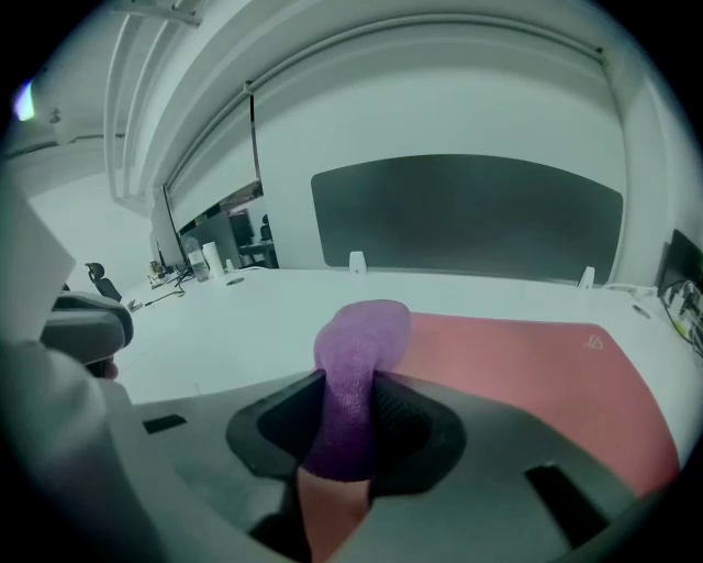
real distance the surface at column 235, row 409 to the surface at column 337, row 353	6.8 centimeters
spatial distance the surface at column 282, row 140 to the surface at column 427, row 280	83.7 centimeters
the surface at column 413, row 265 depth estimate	35.4 centimeters
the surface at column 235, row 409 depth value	4.6 centimeters
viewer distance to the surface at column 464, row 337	17.4 centimeters
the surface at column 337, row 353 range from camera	10.5 centimeters
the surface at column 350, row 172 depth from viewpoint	30.9 centimeters
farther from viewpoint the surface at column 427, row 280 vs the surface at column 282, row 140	the surface at column 282, row 140
